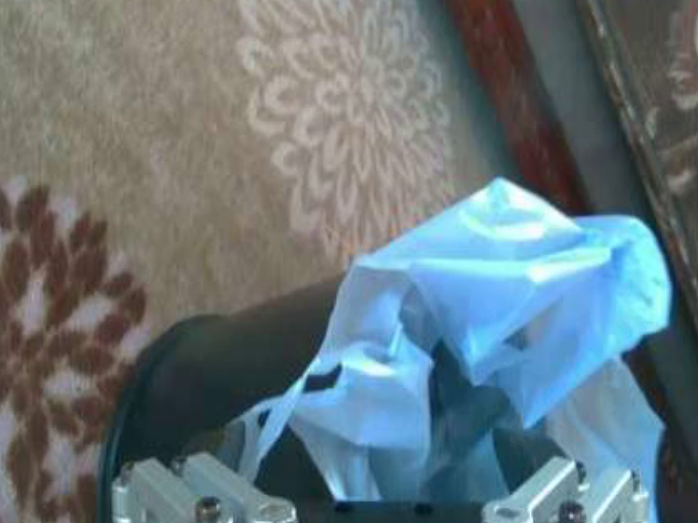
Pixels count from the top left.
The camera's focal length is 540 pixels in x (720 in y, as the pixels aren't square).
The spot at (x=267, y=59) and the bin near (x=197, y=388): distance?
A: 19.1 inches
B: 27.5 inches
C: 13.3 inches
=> C
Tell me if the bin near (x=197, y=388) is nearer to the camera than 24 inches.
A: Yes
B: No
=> A
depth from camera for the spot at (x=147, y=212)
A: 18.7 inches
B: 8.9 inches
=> A
